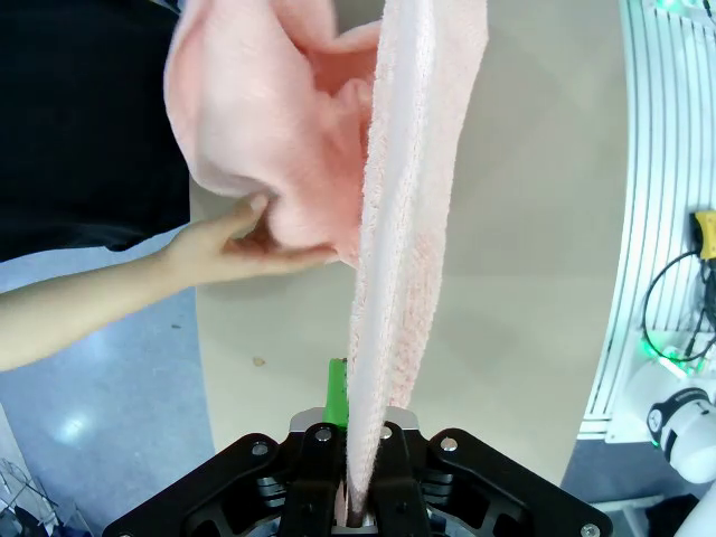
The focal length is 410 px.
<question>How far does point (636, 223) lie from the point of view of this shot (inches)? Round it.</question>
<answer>Somewhere near 22 inches.</answer>
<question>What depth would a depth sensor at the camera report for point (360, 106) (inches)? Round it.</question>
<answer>Its depth is about 17 inches.</answer>
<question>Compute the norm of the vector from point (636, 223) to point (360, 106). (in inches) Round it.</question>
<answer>Around 20 inches, point to point.</answer>
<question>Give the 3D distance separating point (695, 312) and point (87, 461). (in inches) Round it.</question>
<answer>I'd say 122 inches.</answer>
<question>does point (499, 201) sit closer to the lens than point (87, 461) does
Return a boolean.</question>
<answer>True</answer>
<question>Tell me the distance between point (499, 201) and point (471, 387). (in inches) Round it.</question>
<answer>Around 10 inches.</answer>
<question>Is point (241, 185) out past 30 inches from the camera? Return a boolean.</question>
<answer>False</answer>
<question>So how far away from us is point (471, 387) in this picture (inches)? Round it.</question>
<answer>Approximately 21 inches.</answer>
